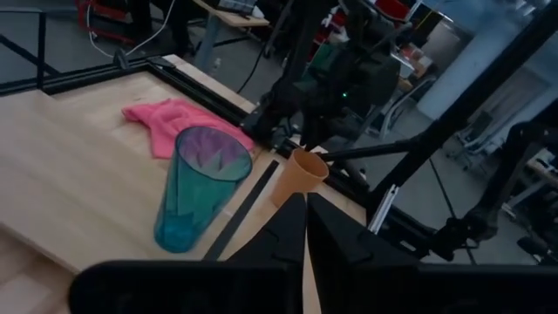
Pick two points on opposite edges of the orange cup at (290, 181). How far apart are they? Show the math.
True span ≈ 14.4 cm
Edge pixels: (272, 201), (317, 155)
Apparent span = sqrt((317 - 272)^2 + (201 - 155)^2) = 64 px
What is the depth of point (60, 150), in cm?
41.4
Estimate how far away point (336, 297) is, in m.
0.07
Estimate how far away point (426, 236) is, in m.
0.83
